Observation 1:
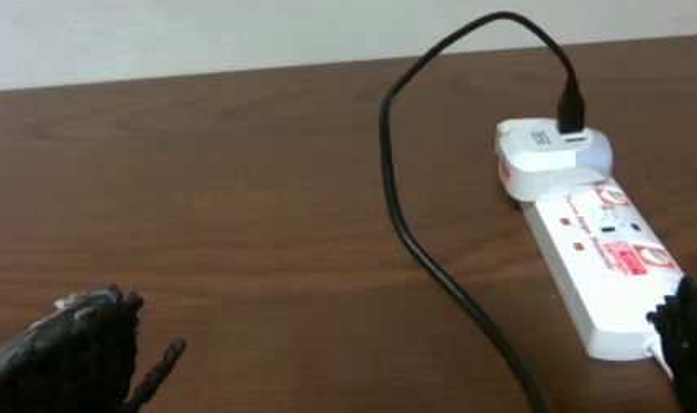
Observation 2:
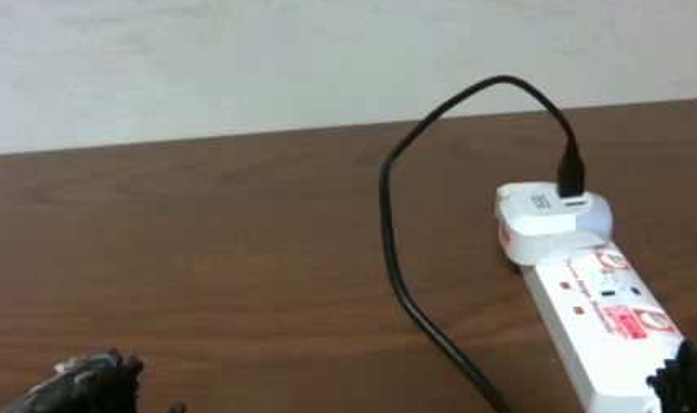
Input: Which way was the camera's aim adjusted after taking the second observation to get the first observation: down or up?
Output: down
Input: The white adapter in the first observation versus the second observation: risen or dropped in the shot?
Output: risen
